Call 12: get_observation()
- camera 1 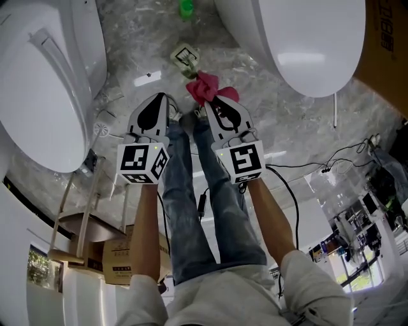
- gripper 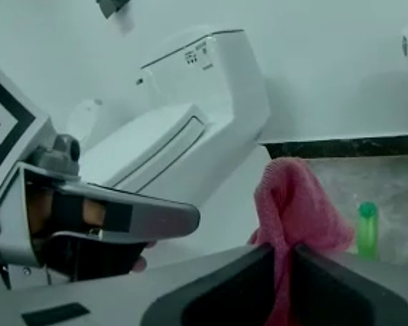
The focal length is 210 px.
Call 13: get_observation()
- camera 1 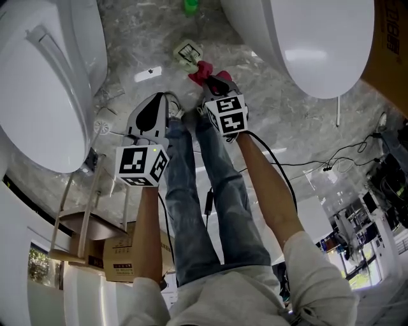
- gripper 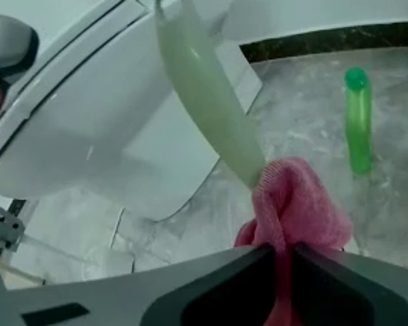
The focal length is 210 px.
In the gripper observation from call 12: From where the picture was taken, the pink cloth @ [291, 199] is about 102 mm away.
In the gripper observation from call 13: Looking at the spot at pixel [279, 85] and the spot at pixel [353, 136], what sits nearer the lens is the spot at pixel [353, 136].
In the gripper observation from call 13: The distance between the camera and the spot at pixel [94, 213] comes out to 848 mm.
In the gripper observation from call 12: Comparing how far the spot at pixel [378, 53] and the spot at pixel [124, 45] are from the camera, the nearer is the spot at pixel [378, 53].
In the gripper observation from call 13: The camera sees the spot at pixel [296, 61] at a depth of 697 mm.
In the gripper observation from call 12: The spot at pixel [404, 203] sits 451 mm from the camera.
